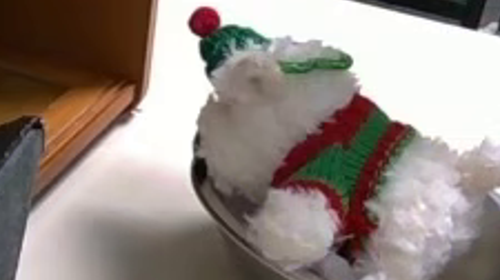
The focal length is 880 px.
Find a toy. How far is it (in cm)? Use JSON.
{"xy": [372, 203], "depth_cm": 36.1}
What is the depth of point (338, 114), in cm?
37.4
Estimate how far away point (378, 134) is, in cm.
37.4
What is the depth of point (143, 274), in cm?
38.4
